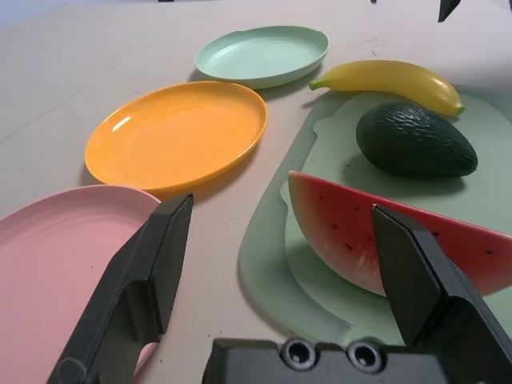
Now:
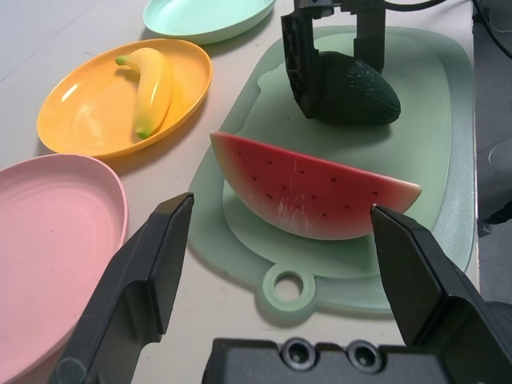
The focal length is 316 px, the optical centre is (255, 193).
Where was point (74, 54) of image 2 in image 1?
[126, 91]
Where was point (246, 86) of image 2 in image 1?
[302, 131]
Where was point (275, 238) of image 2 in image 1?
[350, 296]
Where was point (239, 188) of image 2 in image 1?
[313, 236]
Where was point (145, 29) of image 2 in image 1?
[195, 71]
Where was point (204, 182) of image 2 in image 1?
[262, 226]
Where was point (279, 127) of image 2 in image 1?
[340, 174]
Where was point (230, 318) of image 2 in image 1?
out of view
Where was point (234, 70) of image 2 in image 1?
[288, 115]
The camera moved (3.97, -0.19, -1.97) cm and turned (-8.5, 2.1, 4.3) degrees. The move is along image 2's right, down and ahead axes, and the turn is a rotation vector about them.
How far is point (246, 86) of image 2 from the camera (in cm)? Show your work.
Match in image 1: (302, 131)
Lens distortion: small
Corrected for the turn = (302, 131) rotated by (8.5, -2.1, -4.3) degrees = (285, 78)
Parallax in x = 285 - 246 = 39 px
Pixels from centre = 285 - 255 = 30 px
Depth = (focal length × move right - pixels from centre × move ahead) / parallax = (316 × 3.97 - 30 × (-1.97)) / 39 = (1254.52 - (-59.1)) / 39 = 1313.62 / 39 = 33.7 cm
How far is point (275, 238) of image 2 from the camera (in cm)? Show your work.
Match in image 1: (350, 296)
Lens distortion: small
Corrected for the turn = (350, 296) rotated by (8.5, -2.1, -4.3) degrees = (340, 239)
Parallax in x = 340 - 275 = 65 px
Pixels from centre = 340 - 255 = 85 px
Depth = (focal length × move right - pixels from centre × move ahead) / parallax = (316 × 3.97 - 85 × (-1.97)) / 65 = (1254.52 - (-167.45)) / 65 = 1421.97 / 65 = 21.9 cm
